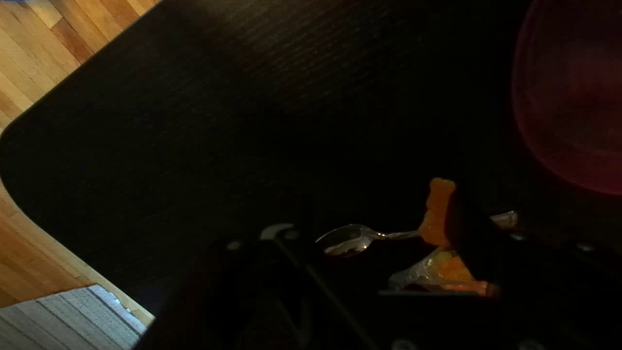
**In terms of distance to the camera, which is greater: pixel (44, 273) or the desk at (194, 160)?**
Pixel (44, 273)

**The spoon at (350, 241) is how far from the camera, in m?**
0.286 meters

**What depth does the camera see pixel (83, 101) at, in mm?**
256 millimeters

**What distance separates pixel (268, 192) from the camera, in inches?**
11.1 inches

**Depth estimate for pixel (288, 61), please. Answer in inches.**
8.7 inches

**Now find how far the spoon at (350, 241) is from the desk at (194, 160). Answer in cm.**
13.8 centimeters

